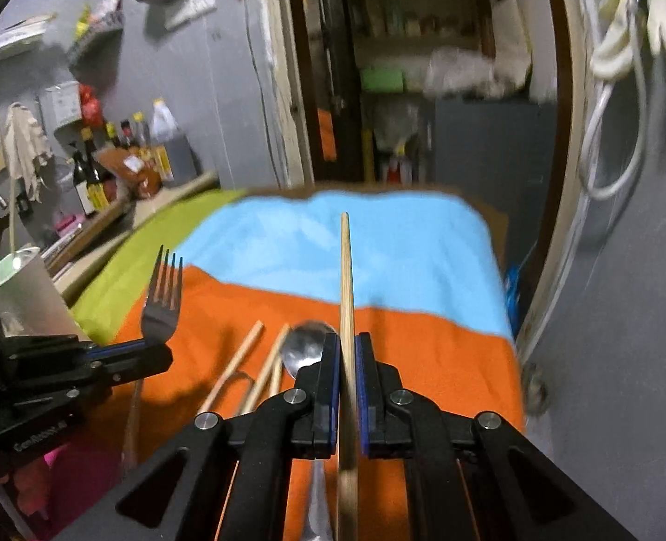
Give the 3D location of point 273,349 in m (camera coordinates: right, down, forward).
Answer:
(-0.042, 0.056, 0.194)

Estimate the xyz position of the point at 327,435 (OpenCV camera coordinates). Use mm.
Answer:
(-2, 45, 68)

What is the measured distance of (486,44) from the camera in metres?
1.076

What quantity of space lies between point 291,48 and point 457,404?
0.718m

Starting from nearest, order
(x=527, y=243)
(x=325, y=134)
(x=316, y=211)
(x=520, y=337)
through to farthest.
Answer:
1. (x=316, y=211)
2. (x=520, y=337)
3. (x=527, y=243)
4. (x=325, y=134)

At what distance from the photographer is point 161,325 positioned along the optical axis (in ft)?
0.468

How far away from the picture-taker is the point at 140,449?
13.0cm

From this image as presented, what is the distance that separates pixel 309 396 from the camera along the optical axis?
0.267 feet

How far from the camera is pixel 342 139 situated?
1.270 metres

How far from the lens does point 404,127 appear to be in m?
1.586

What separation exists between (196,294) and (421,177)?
4.387 ft

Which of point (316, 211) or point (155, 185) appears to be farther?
point (155, 185)

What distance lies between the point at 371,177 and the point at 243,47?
1.208 m

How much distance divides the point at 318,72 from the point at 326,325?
136.6cm

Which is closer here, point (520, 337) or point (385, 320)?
point (385, 320)

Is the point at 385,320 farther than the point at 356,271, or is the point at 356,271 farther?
the point at 356,271

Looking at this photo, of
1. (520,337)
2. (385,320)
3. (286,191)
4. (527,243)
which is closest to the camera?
(385,320)

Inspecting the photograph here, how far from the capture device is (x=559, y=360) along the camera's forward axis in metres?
0.654

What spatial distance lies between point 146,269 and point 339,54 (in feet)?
4.252

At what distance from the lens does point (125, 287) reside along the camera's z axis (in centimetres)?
27.9

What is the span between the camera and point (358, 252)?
0.876 feet

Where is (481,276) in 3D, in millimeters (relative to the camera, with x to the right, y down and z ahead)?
(125, 5, 219)

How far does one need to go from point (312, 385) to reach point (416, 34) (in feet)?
6.327
